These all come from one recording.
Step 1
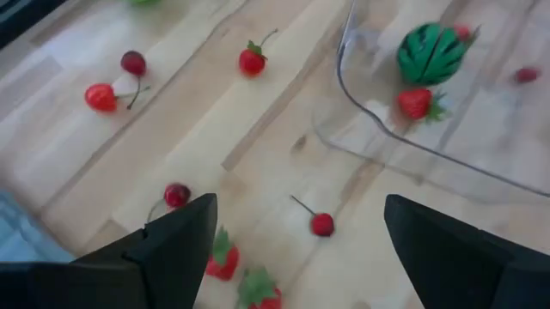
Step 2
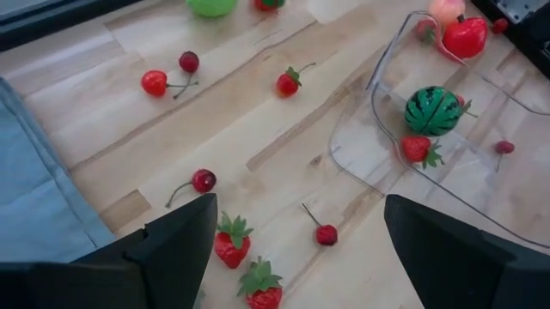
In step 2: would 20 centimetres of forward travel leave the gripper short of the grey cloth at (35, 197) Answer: Nope.
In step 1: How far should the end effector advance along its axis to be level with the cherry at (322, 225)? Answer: 12.0 centimetres.
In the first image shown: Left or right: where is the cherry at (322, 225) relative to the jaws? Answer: Right.
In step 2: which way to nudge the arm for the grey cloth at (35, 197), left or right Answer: Left.
